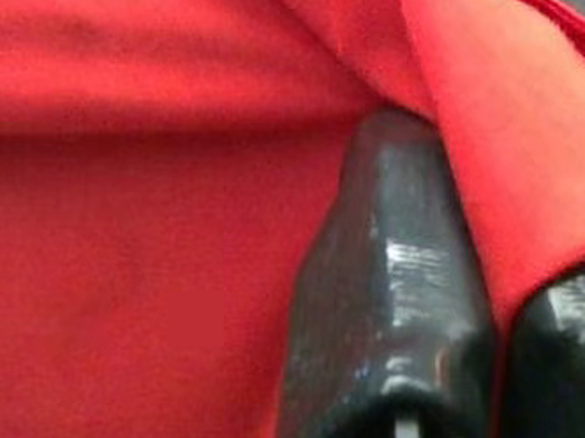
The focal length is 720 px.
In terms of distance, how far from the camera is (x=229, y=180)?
0.327ft

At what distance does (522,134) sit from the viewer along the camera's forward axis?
0.196 feet

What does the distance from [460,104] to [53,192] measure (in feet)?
0.222

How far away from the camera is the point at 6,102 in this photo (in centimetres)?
9.6

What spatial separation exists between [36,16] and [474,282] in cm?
6.8

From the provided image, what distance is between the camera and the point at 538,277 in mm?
55

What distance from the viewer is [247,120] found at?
94mm

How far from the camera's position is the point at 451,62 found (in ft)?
0.210

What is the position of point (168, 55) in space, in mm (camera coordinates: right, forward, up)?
(-16, 92, 22)

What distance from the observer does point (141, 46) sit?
0.301 ft

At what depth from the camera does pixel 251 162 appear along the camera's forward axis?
0.099 m

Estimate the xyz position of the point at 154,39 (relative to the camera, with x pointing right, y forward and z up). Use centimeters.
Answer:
(-1.8, 9.1, 2.4)

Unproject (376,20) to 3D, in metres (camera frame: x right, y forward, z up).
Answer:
(0.009, 0.077, 0.022)

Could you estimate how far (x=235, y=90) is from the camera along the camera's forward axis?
92 millimetres

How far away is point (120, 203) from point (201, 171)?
0.013 meters
